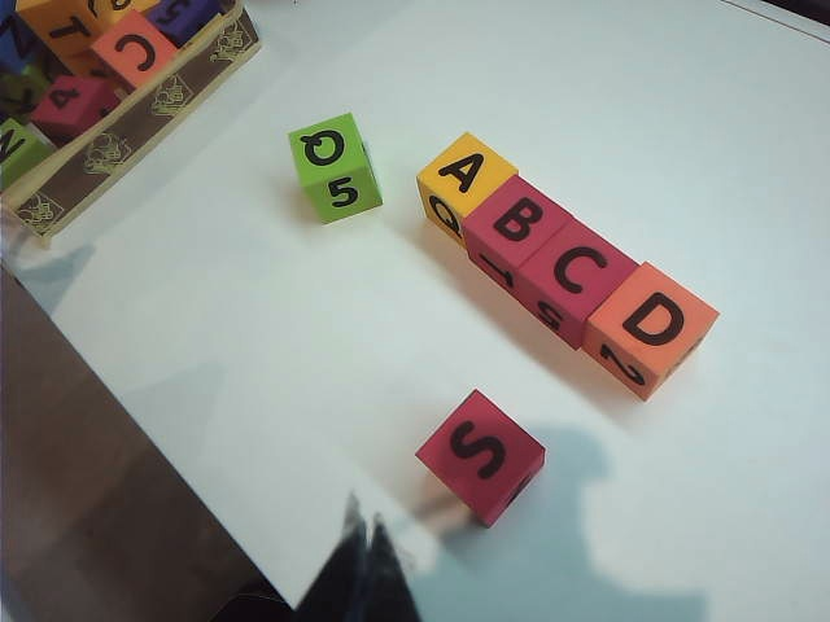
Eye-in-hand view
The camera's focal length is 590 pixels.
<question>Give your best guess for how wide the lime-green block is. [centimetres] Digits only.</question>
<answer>5.1</answer>
